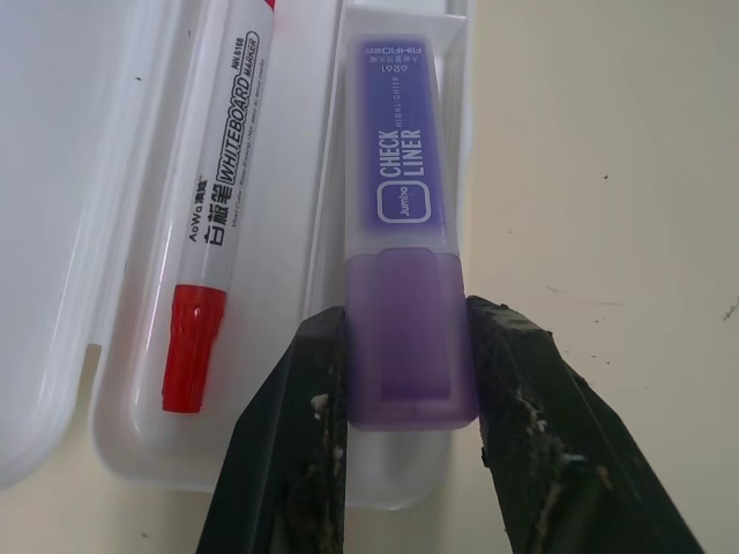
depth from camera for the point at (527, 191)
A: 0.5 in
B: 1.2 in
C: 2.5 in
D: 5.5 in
D
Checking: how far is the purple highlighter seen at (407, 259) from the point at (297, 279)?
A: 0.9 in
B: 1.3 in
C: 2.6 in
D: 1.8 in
D
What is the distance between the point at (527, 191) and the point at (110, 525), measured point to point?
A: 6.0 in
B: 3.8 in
A
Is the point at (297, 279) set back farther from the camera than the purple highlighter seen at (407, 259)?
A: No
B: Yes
B
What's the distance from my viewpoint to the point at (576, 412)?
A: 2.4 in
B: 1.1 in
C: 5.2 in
A
